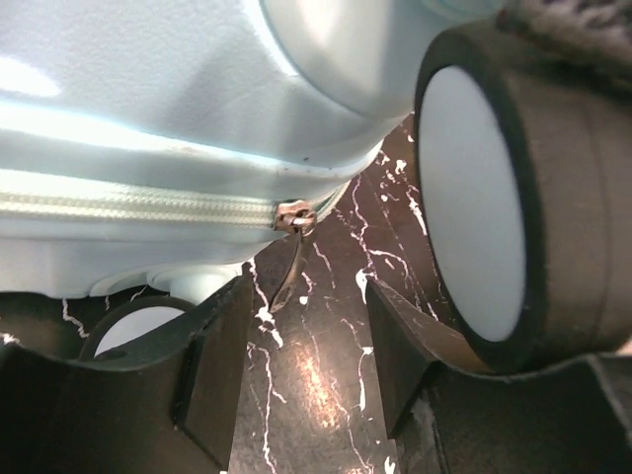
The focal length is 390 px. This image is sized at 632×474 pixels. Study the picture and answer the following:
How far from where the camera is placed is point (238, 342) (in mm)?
114

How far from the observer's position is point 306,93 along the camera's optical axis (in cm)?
7.7

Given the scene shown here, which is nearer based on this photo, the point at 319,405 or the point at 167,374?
the point at 167,374

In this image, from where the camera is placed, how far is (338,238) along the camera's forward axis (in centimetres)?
29.6

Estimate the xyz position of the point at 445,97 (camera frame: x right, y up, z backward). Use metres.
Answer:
(0.018, 0.021, -0.055)

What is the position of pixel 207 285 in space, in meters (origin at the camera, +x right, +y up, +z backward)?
(-0.058, -0.024, -0.203)

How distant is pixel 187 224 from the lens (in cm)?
10.3

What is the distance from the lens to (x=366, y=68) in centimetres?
7.3

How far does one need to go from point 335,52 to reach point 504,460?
0.07 metres

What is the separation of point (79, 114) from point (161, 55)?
0.02 meters

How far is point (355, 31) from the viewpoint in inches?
2.62

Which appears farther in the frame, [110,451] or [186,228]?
[186,228]

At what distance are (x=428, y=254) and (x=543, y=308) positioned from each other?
1.024 ft

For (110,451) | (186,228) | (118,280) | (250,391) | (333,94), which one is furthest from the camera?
(250,391)

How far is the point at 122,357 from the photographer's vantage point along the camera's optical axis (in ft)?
0.23

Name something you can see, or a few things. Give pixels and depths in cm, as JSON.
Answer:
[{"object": "luggage", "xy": [147, 89], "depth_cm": 6.9}]

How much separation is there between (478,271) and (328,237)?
0.23m

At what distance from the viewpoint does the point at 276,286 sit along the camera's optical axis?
0.819ft
